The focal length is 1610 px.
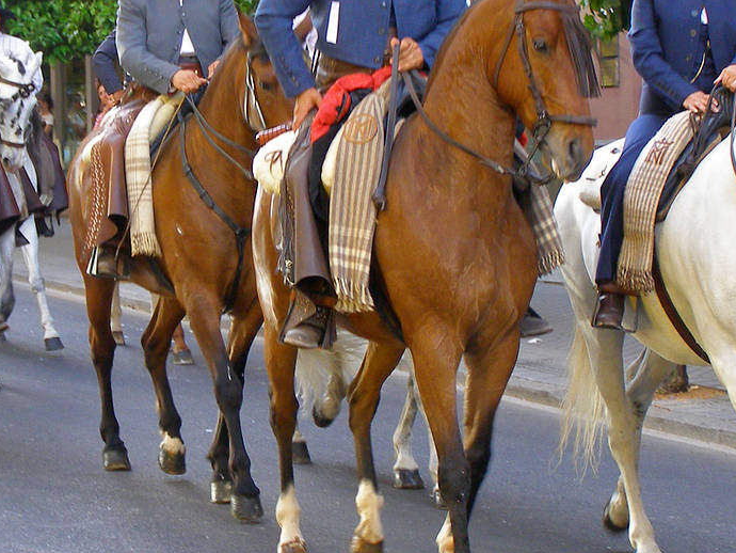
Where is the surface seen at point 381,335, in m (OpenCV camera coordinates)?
(0.05, 0.24, 6.66)

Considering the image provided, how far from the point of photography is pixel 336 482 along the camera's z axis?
8470 millimetres

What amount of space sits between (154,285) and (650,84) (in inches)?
111

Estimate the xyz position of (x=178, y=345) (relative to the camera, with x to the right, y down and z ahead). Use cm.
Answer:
(-151, 55, 1286)

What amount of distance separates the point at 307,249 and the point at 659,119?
6.72ft

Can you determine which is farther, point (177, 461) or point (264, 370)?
point (264, 370)

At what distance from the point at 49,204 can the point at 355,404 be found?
6.45 meters

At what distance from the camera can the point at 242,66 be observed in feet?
26.2

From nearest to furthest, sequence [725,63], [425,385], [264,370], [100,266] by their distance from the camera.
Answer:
[425,385], [725,63], [100,266], [264,370]

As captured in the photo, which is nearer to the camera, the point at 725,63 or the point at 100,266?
the point at 725,63

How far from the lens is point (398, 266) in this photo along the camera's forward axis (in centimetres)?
612

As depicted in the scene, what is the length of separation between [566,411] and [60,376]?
208 inches

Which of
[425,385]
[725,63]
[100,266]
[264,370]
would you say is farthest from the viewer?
[264,370]

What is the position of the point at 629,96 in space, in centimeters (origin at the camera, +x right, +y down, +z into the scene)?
(298, -205, 1834)

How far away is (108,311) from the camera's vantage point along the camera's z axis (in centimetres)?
923

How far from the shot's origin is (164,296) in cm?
879

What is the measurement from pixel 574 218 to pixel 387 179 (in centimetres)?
175

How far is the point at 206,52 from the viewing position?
900cm

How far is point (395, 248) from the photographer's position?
20.1ft

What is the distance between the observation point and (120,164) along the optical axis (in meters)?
8.50

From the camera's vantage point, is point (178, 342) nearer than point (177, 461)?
No

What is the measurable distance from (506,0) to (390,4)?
1005mm

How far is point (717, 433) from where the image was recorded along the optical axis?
975 centimetres
